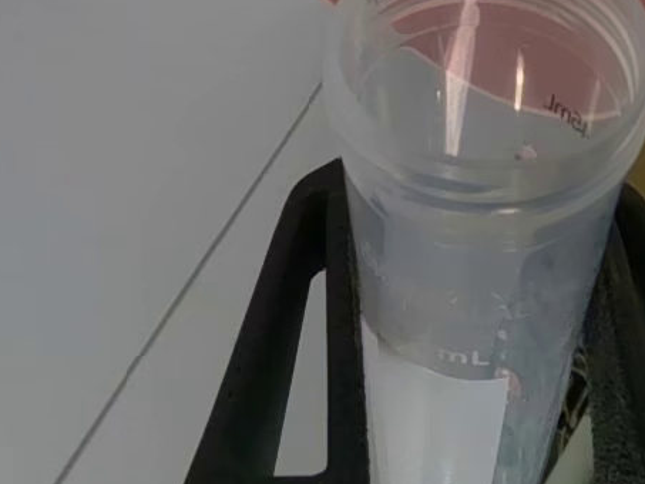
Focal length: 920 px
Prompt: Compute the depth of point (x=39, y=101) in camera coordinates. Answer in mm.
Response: about 317 mm

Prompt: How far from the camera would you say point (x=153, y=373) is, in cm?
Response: about 42.3 cm

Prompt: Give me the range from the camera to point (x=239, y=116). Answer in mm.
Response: about 401 mm

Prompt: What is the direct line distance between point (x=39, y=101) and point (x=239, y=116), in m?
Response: about 0.103 m

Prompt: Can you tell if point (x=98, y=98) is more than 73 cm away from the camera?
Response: no

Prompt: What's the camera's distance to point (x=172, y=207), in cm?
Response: about 39.0 cm

